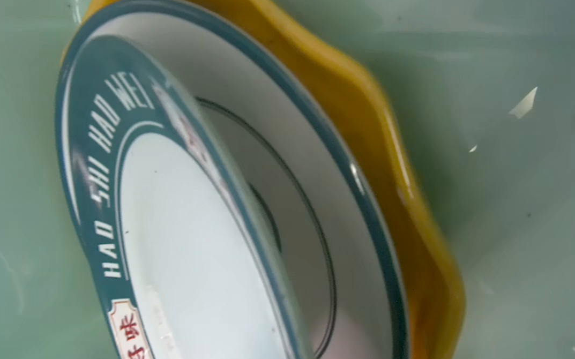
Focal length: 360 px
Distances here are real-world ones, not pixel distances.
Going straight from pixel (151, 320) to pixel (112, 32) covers 12.0 cm.
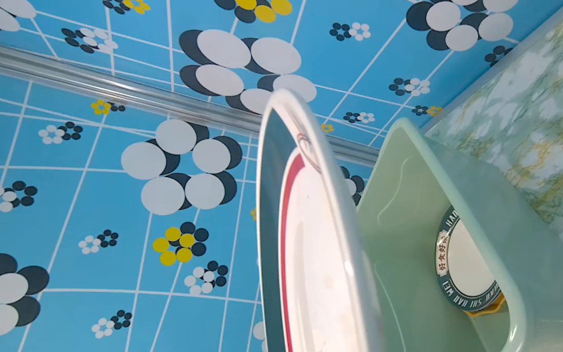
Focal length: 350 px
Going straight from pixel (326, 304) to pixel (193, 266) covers 67.8 cm.
